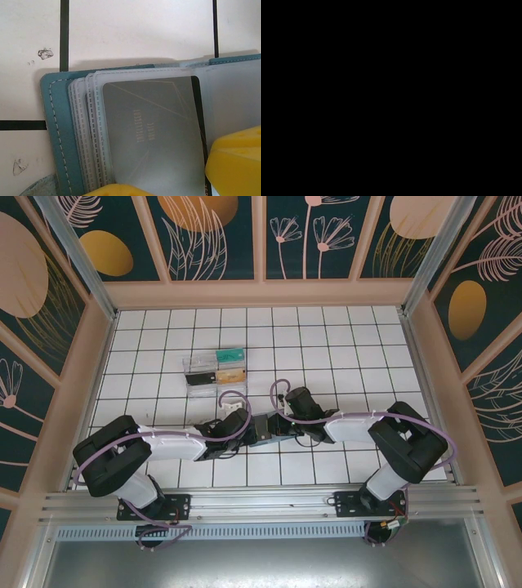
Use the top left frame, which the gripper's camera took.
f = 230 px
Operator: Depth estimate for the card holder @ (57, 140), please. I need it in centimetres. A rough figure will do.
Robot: 9
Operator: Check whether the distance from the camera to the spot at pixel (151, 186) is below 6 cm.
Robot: no
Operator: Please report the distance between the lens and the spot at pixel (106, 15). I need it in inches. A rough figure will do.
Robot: 4
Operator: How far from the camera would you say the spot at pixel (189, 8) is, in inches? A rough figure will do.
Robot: 6
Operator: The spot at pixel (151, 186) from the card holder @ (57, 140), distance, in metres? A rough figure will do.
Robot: 0.05
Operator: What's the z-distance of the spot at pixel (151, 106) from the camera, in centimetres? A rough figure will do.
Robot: 11
